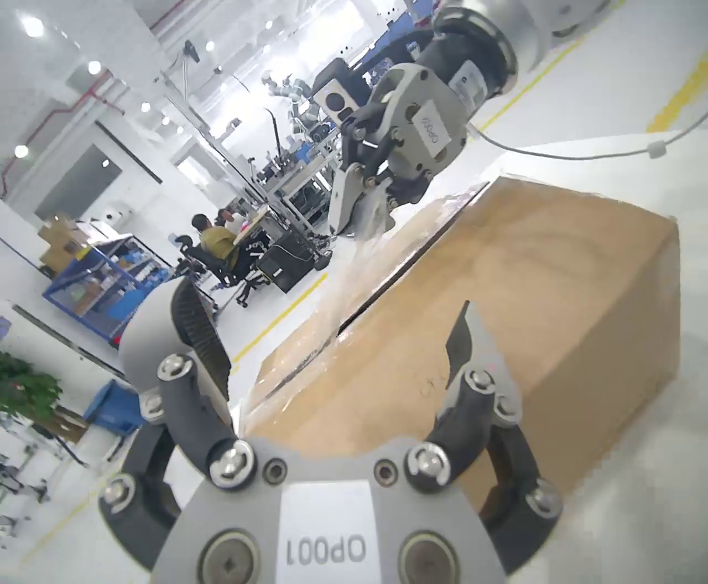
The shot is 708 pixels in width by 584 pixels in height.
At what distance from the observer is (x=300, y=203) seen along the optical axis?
3956 millimetres

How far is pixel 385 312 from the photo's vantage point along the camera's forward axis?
0.712 ft

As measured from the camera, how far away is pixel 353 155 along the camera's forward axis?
0.609ft

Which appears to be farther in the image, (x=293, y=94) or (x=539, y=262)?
(x=293, y=94)

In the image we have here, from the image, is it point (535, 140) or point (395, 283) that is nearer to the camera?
point (395, 283)

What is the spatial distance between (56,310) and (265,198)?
105.00 inches

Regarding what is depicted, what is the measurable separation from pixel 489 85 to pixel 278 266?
2.648 meters

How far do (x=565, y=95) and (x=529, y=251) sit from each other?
2.756m

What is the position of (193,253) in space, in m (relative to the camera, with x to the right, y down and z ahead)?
(-1.775, -0.431, 3.241)

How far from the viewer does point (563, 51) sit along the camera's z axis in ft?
7.877

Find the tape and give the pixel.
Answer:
(354, 266)

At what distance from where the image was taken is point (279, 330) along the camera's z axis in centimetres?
232.1

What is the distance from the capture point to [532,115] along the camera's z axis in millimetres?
1982

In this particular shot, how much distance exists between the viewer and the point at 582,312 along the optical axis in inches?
5.18

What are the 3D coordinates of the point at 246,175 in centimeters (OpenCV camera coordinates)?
(-119.2, -150.2, 348.8)

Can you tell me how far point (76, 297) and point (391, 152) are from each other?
3.841 meters

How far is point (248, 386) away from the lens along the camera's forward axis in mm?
2032

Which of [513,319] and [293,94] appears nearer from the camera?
[513,319]
